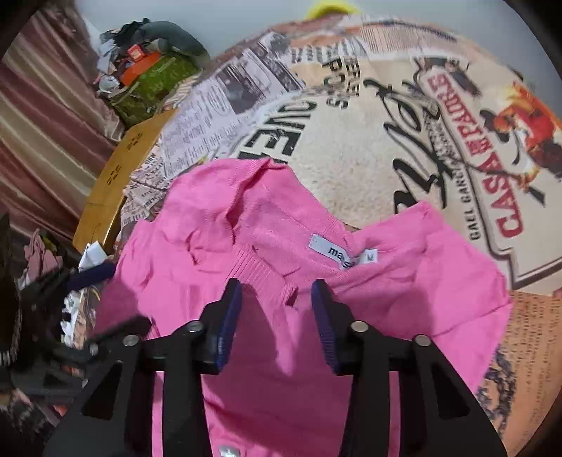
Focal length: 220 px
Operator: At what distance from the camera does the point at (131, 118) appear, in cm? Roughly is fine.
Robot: About 120 cm.
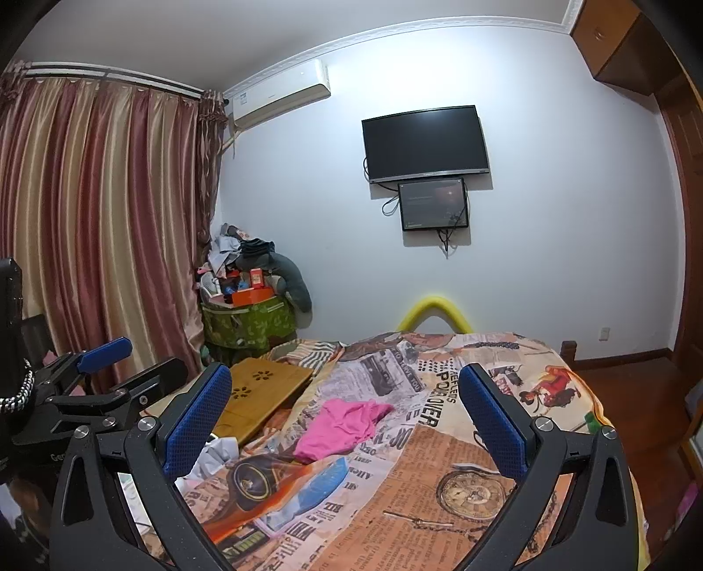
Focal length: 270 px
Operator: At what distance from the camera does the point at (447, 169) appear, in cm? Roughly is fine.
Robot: About 137 cm.
